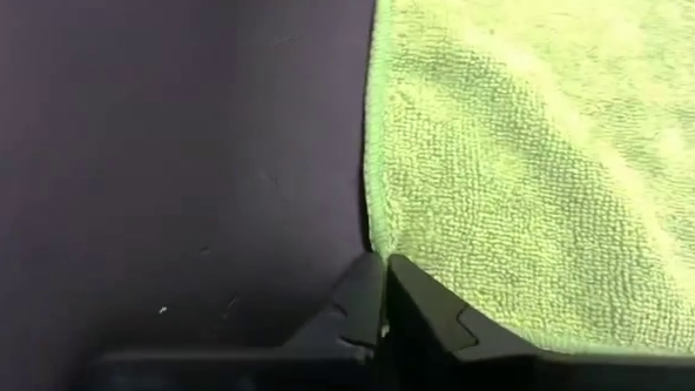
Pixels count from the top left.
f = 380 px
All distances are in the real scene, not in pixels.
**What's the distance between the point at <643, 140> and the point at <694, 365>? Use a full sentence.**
The distance of the point at <643, 140> from the point at <694, 365> is about 0.107 meters.

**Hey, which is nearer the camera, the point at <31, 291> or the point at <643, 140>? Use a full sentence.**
Between the point at <31, 291> and the point at <643, 140>, the one closer to the camera is the point at <31, 291>.

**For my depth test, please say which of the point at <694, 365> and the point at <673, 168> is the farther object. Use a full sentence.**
Seen from the camera, of the point at <694, 365> and the point at <673, 168> the further one is the point at <673, 168>.

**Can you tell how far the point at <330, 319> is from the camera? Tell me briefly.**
The depth at the point at <330, 319> is 0.066 meters.

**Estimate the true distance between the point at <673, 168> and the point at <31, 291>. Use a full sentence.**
In the real scene, the point at <673, 168> and the point at <31, 291> are separated by 0.181 meters, point to point.

